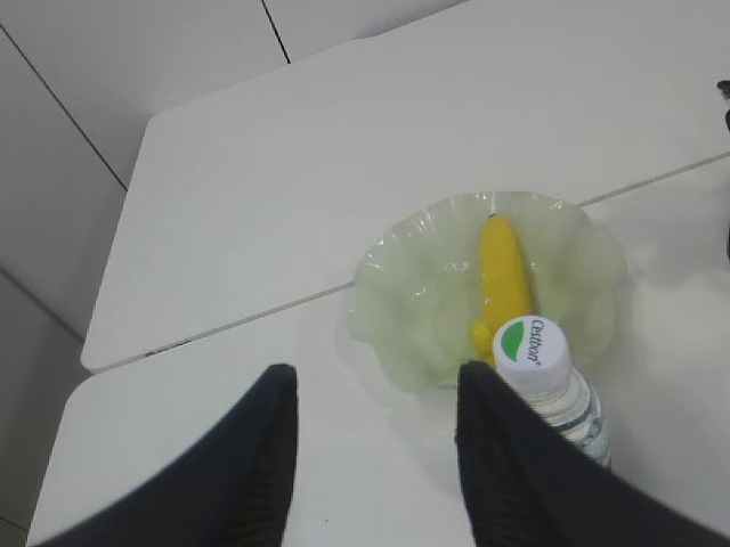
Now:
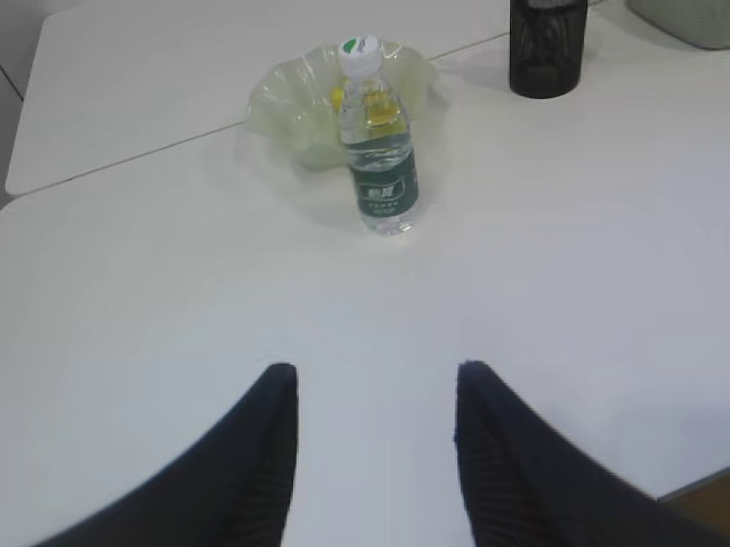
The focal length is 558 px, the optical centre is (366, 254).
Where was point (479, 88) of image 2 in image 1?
[681, 257]
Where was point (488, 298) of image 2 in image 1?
out of view
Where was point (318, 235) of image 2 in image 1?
[448, 522]
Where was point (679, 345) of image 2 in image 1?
out of view
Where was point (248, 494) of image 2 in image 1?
on the gripper
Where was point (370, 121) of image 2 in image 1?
hidden
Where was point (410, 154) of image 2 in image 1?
[607, 468]
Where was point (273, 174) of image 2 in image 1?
[384, 385]
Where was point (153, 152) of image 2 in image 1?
[241, 323]
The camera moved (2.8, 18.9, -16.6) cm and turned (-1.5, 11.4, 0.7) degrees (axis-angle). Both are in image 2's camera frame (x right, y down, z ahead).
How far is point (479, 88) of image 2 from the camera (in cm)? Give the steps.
In image 1: (681, 257)
Lens distortion: small
With the camera's turn undone = (681, 257) rotated by (1.5, -11.4, -0.7) degrees = (548, 240)
Shift in y = 240 - 88 = 152 px
Pixels from centre = 240 - 254 = -14 px
Depth = (focal length × move down - pixels from centre × move ahead) / shift = (558 × 18.9 - (-14) × (-16.6)) / 152 = (10546.2 - 232.4) / 152 = 10313.8 / 152 = 67.9 cm
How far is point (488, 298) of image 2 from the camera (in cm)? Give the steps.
In image 1: out of view, so can't triangulate
Estimated depth ≈ 46.6 cm
